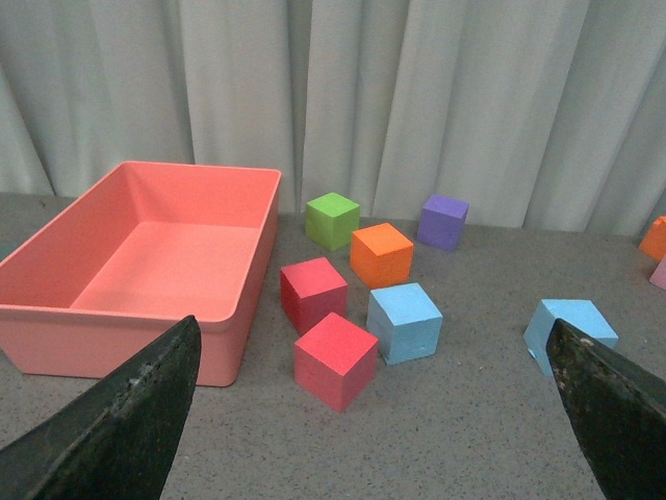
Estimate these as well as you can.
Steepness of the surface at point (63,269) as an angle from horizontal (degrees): 89
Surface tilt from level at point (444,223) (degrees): 85
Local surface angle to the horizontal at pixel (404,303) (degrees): 1
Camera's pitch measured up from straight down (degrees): 58
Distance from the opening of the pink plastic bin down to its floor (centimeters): 9.9
